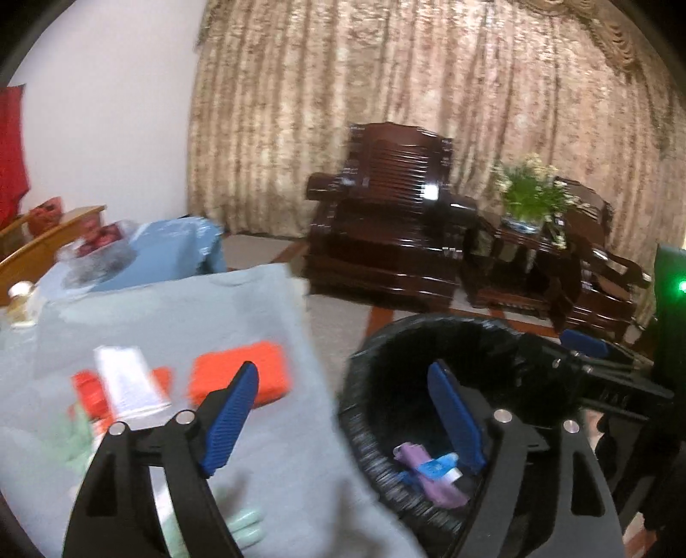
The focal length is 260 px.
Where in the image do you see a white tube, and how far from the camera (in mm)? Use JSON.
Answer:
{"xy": [129, 386], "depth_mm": 182}

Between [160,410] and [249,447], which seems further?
[249,447]

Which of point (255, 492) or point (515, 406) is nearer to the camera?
point (255, 492)

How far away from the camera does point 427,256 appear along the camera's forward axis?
1181 mm

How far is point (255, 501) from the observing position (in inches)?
6.39

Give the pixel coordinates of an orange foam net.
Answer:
(218, 368)

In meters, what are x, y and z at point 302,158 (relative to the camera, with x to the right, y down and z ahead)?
(-0.320, -1.044, 1.844)

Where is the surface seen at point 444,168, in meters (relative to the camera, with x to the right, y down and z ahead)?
(0.658, -0.807, 1.483)

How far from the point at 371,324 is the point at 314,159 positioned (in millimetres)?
1376

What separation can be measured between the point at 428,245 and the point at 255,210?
1523 mm

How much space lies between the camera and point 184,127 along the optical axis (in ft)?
5.599

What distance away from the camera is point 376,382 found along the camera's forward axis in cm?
30.6

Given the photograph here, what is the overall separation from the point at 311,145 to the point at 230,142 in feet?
2.359

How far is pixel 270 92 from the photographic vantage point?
5.218 feet

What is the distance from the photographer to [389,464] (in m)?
0.185

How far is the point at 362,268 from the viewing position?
1.265 metres

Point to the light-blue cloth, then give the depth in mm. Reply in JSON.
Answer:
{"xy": [172, 308], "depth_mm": 369}

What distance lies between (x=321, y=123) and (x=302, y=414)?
2.017 m

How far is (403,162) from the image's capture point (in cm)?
155.3

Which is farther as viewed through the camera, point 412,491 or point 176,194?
point 176,194
